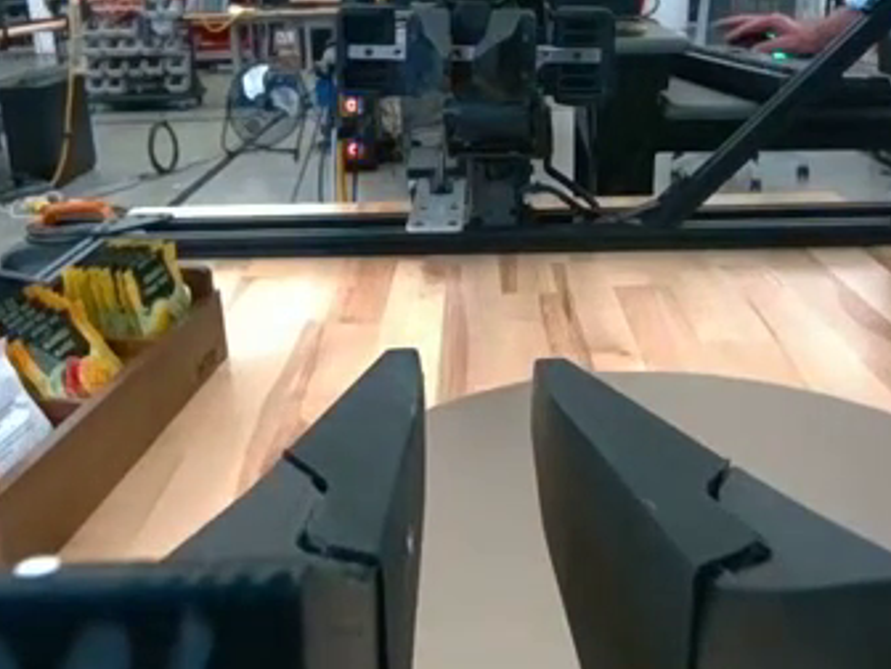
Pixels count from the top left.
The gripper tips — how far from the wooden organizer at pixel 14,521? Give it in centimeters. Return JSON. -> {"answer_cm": 34.0}
